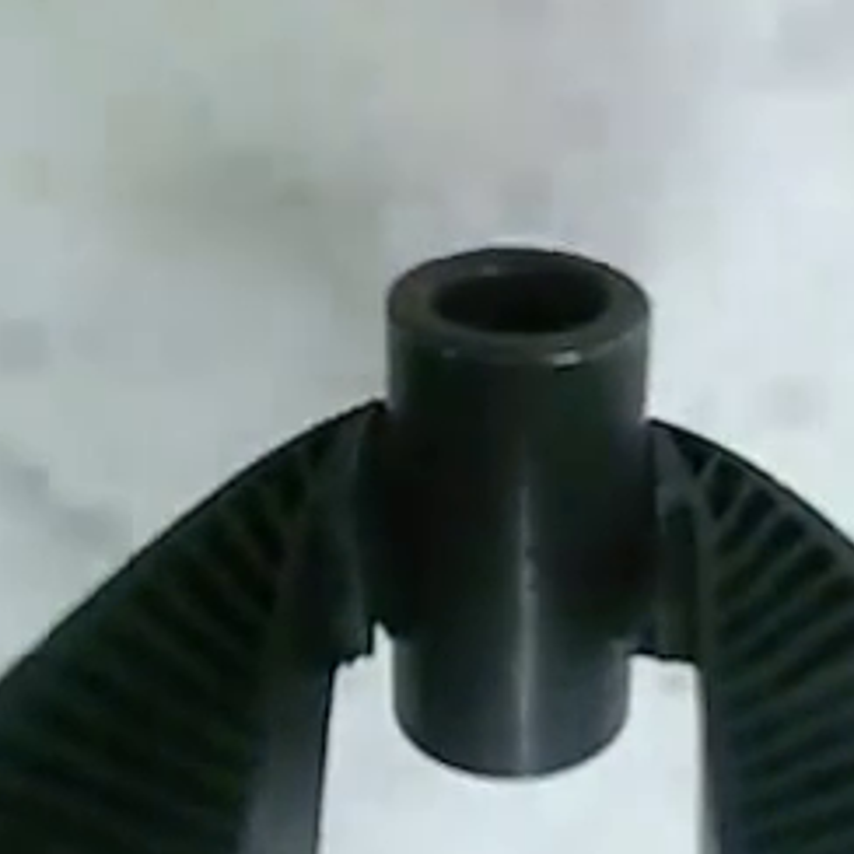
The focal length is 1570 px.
the upright black sleeve width estimate (m): 0.024
the upright black sleeve size along longest axis (m): 0.043
